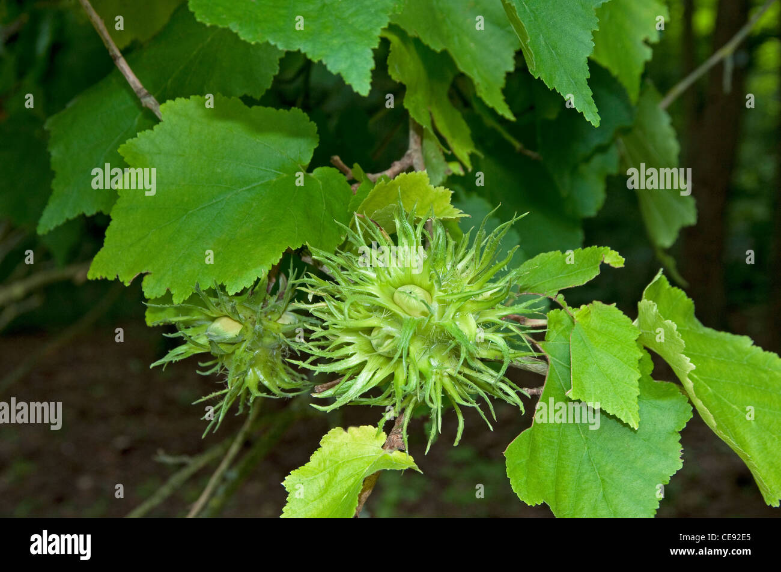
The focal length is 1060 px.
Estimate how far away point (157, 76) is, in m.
0.464
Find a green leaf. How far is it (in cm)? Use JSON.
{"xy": [220, 199], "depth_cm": 41.0}
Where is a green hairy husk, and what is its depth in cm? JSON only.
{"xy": [417, 322], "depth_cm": 34.9}
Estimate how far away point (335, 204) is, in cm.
40.8
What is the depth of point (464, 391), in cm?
36.0
